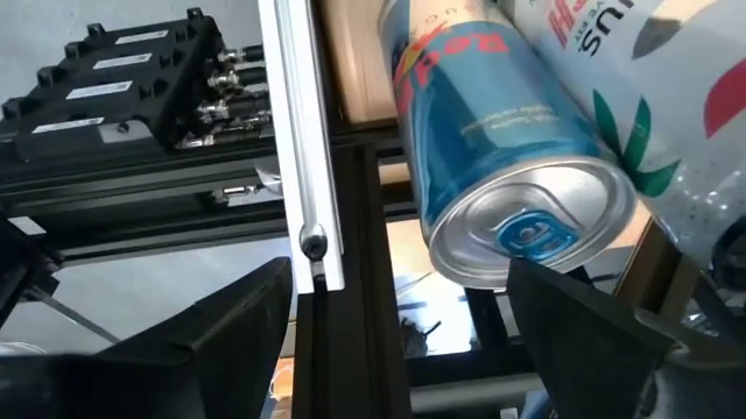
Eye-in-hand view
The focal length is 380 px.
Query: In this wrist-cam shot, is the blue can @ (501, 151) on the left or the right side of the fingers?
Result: It's right for the blue can @ (501, 151).
